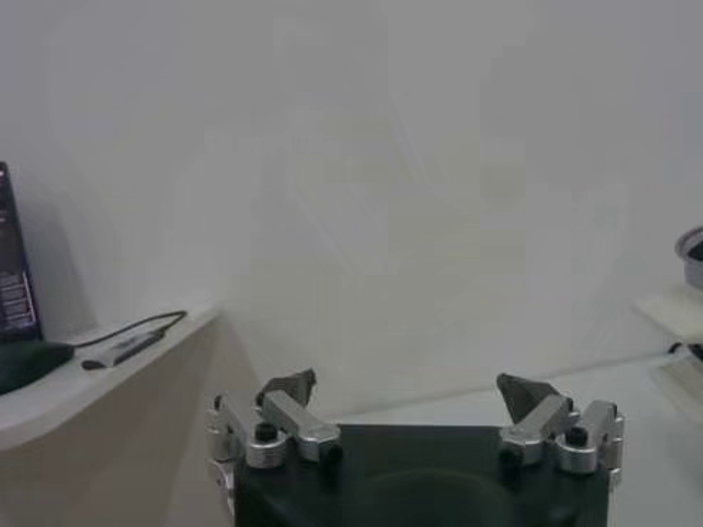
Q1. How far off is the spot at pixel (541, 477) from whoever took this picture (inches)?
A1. 5

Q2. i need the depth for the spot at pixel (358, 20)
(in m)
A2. 0.61

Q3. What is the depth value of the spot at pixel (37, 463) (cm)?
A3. 80

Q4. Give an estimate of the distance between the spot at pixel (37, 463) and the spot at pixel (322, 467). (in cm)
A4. 87

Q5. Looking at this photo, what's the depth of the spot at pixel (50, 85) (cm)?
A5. 69

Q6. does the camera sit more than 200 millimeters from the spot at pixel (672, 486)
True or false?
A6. True.

